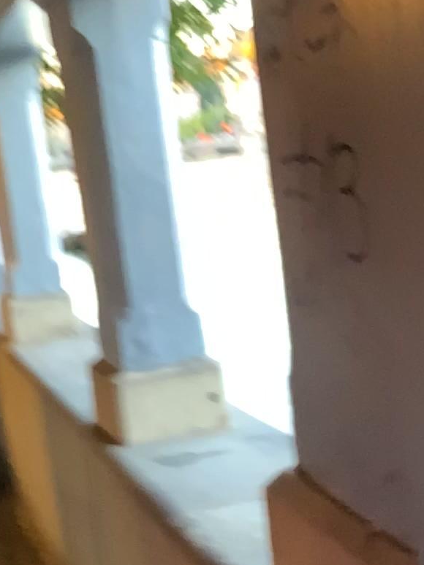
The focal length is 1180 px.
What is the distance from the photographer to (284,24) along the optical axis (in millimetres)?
1508

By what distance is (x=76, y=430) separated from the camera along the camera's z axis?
3229 millimetres

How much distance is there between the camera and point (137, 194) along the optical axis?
2837 millimetres

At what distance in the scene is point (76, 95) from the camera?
2771 mm

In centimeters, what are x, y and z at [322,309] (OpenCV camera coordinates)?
(14, 4, 154)

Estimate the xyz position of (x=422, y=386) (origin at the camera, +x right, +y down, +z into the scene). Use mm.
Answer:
(218, 109, 1254)

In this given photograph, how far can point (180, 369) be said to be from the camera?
2875 mm

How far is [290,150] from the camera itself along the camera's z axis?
156 cm

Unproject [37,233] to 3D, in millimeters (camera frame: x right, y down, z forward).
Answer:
(-676, -195, 4579)

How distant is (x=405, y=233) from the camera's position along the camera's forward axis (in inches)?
48.8

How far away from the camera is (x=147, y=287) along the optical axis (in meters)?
2.87

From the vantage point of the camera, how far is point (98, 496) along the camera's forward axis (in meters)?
2.95
